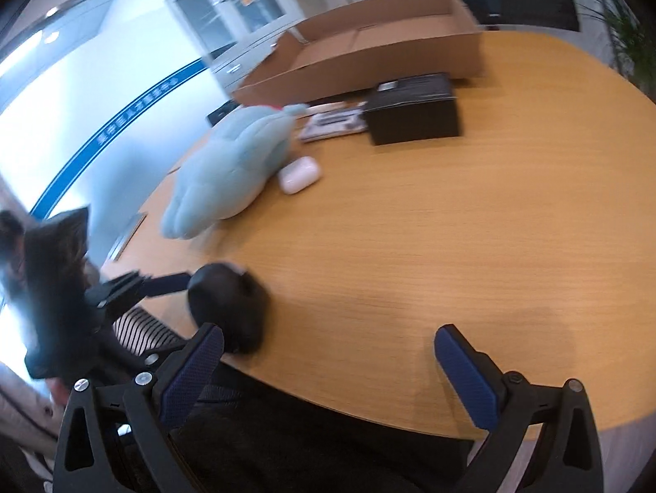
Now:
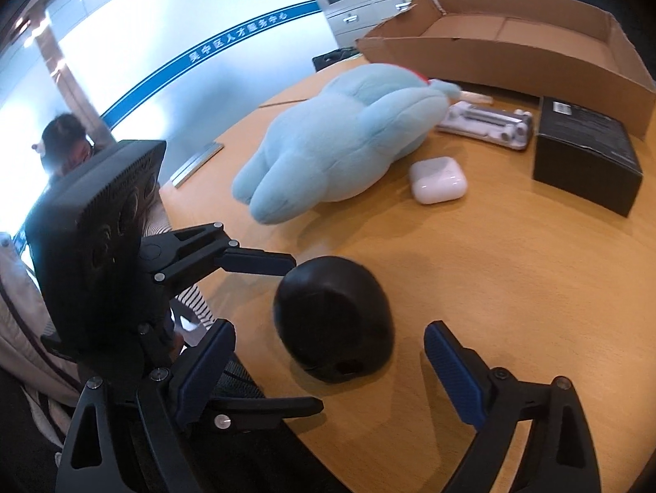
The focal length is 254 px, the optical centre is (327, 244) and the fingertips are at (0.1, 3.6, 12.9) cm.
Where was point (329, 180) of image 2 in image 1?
[221, 195]
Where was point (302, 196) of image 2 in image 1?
[205, 210]
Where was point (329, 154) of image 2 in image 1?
[216, 179]
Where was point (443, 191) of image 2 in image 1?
[302, 180]
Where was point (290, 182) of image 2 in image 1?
[195, 203]
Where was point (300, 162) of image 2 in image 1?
[199, 189]
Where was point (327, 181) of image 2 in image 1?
[220, 196]
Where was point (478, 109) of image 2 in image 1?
[330, 115]
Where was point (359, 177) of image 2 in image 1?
[241, 190]
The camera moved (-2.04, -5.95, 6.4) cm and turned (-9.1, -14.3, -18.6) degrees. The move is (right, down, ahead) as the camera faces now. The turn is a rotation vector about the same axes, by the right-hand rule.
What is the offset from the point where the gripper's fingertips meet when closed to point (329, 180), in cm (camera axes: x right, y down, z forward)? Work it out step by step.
Same point in image 1: (221, 195)
Lens distortion: too large to triangulate
Depth: about 15.9 cm
Right of the camera = (x - centre x) * depth / focal length = (329 - 327) * 15.9 / 254 = 0.1 cm
Down from the camera = (y - centre y) * depth / focal length = (180 - 244) * 15.9 / 254 = -4.0 cm
From the fingertips = (right, down, depth) - fingertips = (0.1, -4.0, 15.9) - (0.1, 3.6, 12.9) = (0.0, -7.6, 3.0) cm
Is that point where the fingertips would close? no
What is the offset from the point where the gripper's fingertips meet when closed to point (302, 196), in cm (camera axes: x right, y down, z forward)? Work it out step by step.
Same point in image 1: (205, 210)
Lens distortion: too large to triangulate
Depth: about 15.4 cm
Right of the camera = (x - centre x) * depth / focal length = (302 - 327) * 15.4 / 254 = -1.5 cm
Down from the camera = (y - centre y) * depth / focal length = (196 - 244) * 15.4 / 254 = -2.9 cm
From the fingertips = (right, down, depth) - fingertips = (-1.5, -2.9, 15.4) - (0.1, 3.6, 12.9) = (-1.6, -6.5, 2.5) cm
Is that point where the fingertips would close? no
